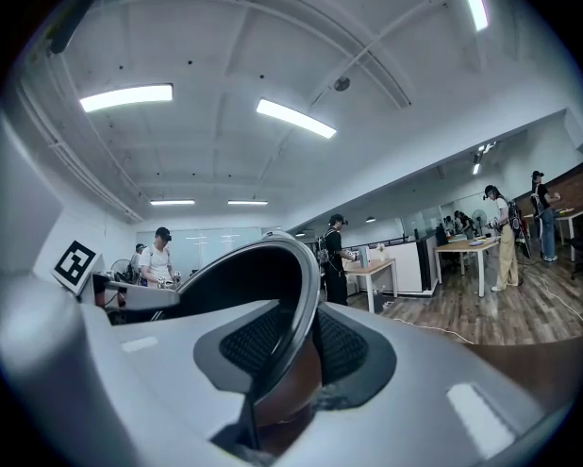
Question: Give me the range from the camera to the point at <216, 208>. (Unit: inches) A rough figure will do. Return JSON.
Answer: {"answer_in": 182}

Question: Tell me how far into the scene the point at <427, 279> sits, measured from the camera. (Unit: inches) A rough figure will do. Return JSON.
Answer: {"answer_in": 68}

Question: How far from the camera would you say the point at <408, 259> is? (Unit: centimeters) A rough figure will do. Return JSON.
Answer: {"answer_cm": 195}

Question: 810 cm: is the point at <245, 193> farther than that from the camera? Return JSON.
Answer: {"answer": false}

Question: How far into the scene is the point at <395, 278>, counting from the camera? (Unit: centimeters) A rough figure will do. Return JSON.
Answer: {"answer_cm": 212}

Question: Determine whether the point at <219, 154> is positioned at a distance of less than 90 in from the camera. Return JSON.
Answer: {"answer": false}

